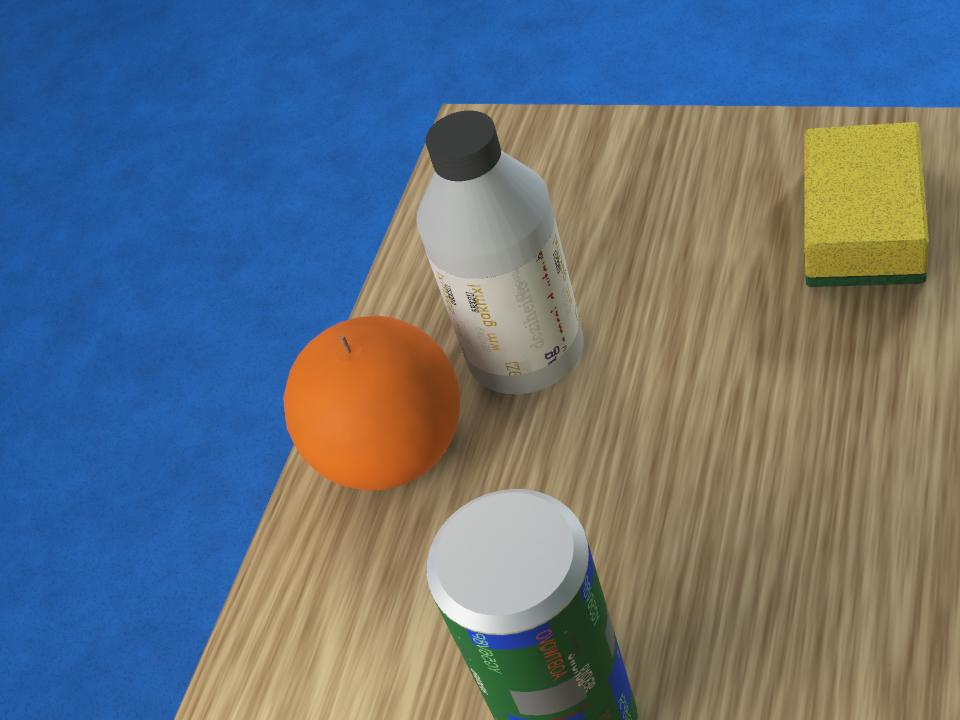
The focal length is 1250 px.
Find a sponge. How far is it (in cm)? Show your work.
Position in the image: (864, 206)
Edge pixels: (804, 206), (925, 202)
Size in the image = √((925 − 804)² + (206 − 202)²) = 121 px
Actual size ≈ 5.6 cm
Distance from the camera = focal length × actual size ÷ size in the image = 1250 × 5.6 ÷ 121 = 57.9 cm
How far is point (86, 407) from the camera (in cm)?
158.9
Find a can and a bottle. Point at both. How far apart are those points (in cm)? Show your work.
Can: pixel (529, 609), depth ≈ 38.4 cm
Bottle: pixel (497, 259), depth ≈ 54.1 cm
Offset in the image plane ≈ 12.0 cm
Depth offset = 54.1 − 38.4 = 15.7 cm
Distance = √(offset in the image plane² + depth offset²) = √(12.0² + 15.7²) = 19.8 cm
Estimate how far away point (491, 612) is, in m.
0.386
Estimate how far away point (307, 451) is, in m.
0.558
